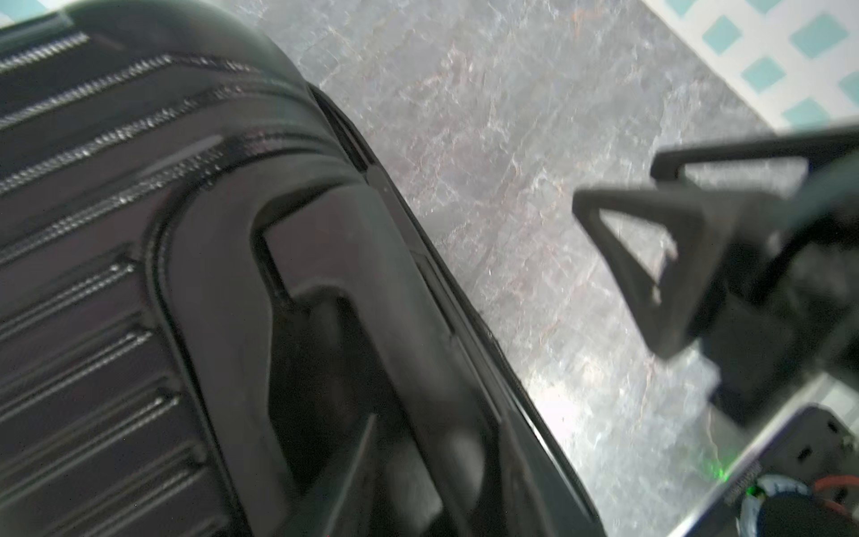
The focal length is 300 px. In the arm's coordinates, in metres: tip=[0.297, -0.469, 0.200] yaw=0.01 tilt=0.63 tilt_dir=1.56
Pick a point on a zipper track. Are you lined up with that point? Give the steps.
Zipper track: pixel (270, 86)
Where the gripper would land if lowered straight down: (429, 354)
Gap right in the picture: about -0.059 m
Gap up in the picture: about 0.112 m
Picture right, in the arm's axes = (cos(yaw), sin(yaw)) = (cos(0.01), sin(0.01)) = (1.000, 0.010)
Picture up, in the arm's axes = (-sin(yaw), cos(yaw)) = (-0.010, 1.000)
Move = gap right * picture right + gap up * picture up = -0.059 * (1.000, 0.010) + 0.112 * (-0.010, 1.000) = (-0.060, 0.111) m
Goal = tip + move = (0.297, -0.469) + (-0.060, 0.111) = (0.237, -0.358) m
Length of the move = sqrt((-0.060)^2 + 0.111^2) = 0.126 m
Lined up (within 0.02 m)? 0.126 >= 0.02, so no
